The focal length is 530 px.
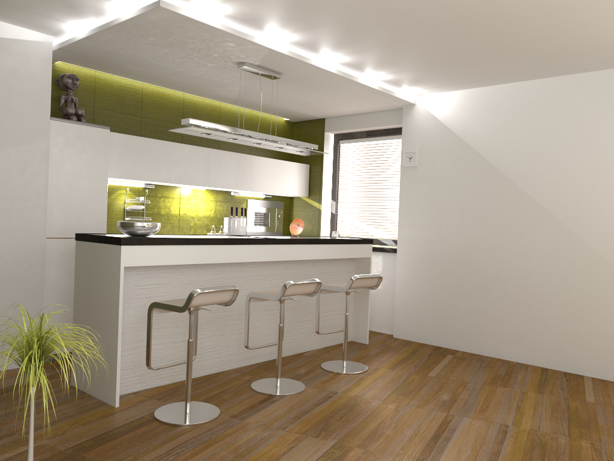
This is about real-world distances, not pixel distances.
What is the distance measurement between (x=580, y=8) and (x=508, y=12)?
437 millimetres

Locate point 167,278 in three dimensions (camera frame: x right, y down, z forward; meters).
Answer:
(-1.06, 0.36, 4.05)

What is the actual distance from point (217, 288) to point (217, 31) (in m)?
1.93

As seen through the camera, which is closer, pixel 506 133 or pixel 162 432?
pixel 162 432

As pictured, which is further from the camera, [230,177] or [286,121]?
[286,121]

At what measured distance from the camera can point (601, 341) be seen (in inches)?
186

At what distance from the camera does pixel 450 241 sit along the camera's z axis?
224 inches

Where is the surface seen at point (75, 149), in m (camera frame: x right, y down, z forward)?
(-2.01, -0.70, 4.63)

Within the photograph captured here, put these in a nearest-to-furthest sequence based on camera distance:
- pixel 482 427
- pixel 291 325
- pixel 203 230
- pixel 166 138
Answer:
pixel 482 427 < pixel 291 325 < pixel 166 138 < pixel 203 230

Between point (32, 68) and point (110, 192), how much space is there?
1429 millimetres

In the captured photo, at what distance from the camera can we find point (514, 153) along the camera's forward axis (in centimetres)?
526

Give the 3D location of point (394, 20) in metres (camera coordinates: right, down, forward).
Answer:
(0.62, -1.50, 3.80)

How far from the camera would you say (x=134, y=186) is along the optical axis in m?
5.58

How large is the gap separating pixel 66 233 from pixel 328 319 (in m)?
2.65

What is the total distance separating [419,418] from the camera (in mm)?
3566

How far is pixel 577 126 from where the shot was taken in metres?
4.89

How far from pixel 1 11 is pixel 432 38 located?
3.24 metres

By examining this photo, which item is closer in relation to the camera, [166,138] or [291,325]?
[291,325]

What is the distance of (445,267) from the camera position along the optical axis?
5.73 metres

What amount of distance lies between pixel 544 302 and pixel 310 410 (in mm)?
2701

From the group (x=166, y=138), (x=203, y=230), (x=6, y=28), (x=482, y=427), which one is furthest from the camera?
(x=203, y=230)

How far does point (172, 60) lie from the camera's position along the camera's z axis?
4.72 meters

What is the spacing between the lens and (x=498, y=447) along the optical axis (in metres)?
3.14
